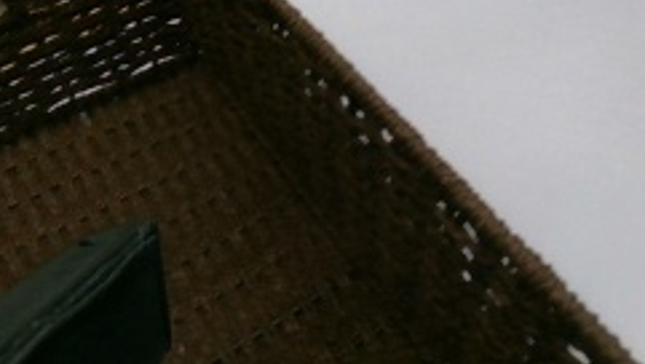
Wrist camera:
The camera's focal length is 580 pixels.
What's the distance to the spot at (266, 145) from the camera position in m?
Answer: around 0.313m
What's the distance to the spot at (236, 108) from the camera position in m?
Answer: around 0.333m
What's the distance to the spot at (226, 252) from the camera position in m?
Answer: around 0.278m
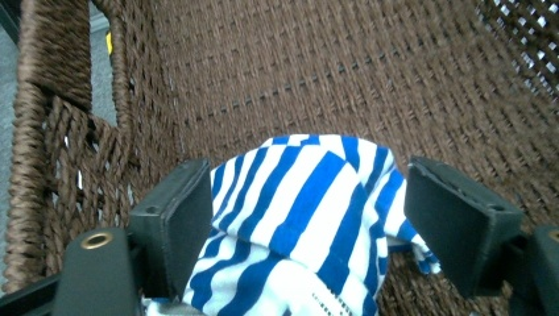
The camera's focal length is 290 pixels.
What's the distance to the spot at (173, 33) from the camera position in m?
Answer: around 0.243m
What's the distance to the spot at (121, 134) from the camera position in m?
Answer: around 0.135m
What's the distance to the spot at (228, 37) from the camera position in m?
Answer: around 0.235m
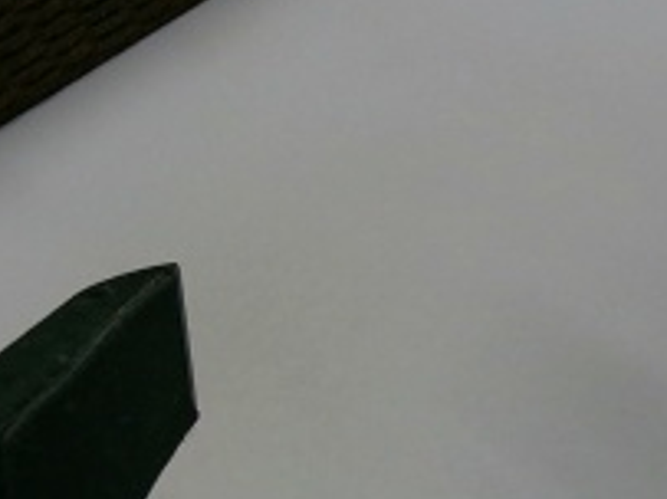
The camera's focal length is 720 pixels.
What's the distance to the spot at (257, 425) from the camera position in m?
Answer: around 0.240m
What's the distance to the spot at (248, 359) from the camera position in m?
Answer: around 0.260m
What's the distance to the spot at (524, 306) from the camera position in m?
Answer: around 0.235m
